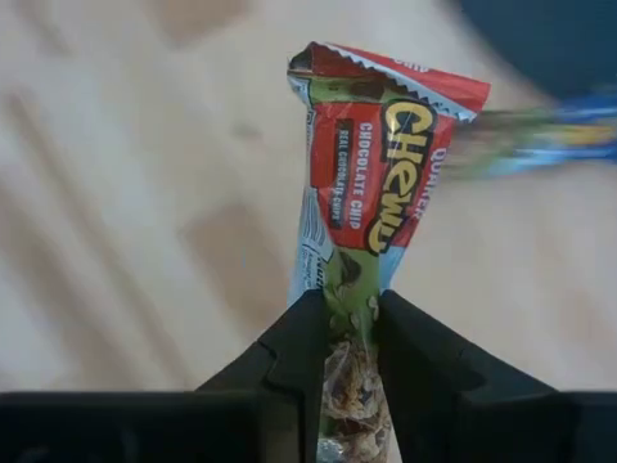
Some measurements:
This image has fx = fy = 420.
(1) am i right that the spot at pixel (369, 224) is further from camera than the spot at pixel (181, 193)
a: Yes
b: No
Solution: b: No
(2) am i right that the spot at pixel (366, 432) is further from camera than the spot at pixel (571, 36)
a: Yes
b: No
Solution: b: No
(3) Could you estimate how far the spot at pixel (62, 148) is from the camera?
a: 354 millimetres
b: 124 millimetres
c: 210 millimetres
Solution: c: 210 millimetres
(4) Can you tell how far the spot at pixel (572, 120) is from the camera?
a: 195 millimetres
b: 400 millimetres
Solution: a: 195 millimetres
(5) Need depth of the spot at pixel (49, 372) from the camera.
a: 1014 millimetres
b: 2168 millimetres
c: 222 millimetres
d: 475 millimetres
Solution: c: 222 millimetres
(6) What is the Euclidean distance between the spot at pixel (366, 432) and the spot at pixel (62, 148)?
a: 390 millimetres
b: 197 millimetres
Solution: b: 197 millimetres
